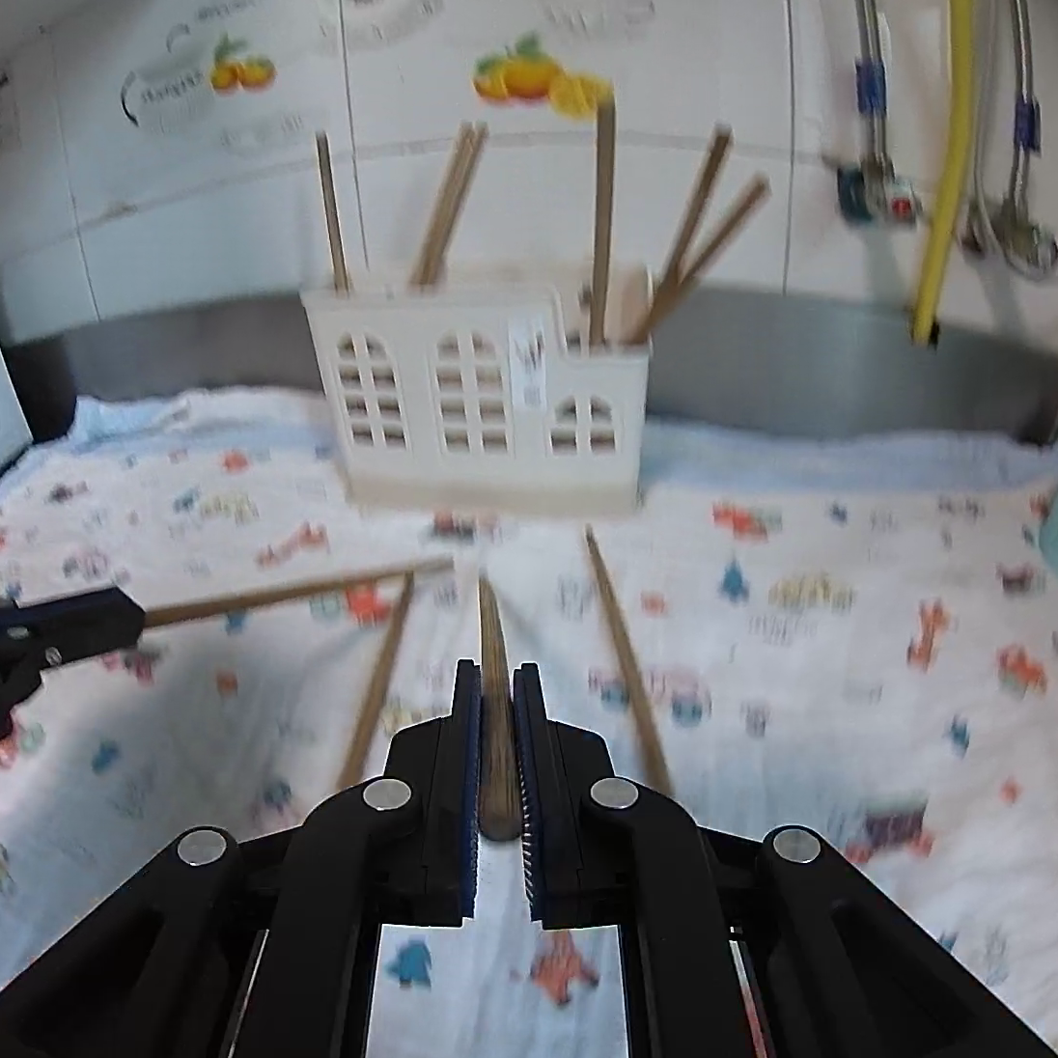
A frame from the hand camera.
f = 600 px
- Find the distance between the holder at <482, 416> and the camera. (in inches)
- I'd estimate 13 in.
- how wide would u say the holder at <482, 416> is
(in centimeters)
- Looks like 19 cm.
